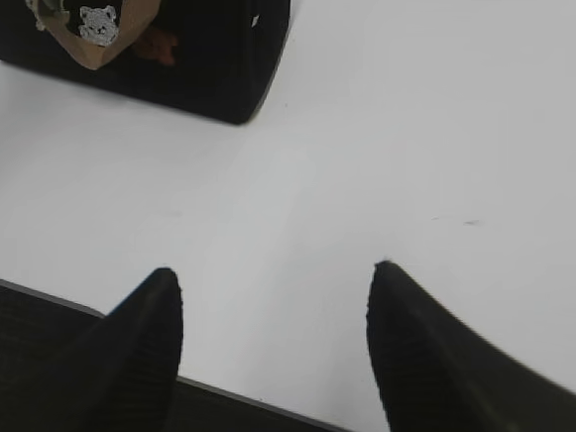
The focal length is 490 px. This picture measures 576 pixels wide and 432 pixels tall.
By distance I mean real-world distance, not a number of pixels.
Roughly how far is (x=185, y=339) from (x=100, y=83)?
0.244 m

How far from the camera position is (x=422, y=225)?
396 mm

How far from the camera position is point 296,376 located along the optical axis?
325 mm

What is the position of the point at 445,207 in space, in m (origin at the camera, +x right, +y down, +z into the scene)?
(0.131, -0.007, 0.407)

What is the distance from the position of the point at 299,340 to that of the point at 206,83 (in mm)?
222

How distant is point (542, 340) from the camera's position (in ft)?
1.158

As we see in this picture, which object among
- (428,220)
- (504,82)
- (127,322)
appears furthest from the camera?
(504,82)

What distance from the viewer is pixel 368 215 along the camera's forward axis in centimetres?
39.7

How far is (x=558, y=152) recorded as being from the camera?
1.474ft

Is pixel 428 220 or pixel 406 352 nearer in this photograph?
pixel 406 352

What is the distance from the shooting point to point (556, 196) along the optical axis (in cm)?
42.2

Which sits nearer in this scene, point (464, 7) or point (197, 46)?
point (197, 46)

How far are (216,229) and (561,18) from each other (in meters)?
0.473

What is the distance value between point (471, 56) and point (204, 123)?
0.289 meters

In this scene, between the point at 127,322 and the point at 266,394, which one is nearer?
the point at 127,322

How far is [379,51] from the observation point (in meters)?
0.504

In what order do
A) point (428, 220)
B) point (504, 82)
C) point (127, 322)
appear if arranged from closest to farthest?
point (127, 322)
point (428, 220)
point (504, 82)

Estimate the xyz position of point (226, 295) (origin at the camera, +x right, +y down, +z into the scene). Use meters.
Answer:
(-0.044, 0.057, 0.350)

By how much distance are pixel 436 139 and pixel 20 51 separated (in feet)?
1.246

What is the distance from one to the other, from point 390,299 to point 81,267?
303mm

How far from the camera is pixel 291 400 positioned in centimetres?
31.7

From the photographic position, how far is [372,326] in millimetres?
119

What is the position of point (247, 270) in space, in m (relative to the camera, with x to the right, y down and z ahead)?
(-0.030, 0.041, 0.362)
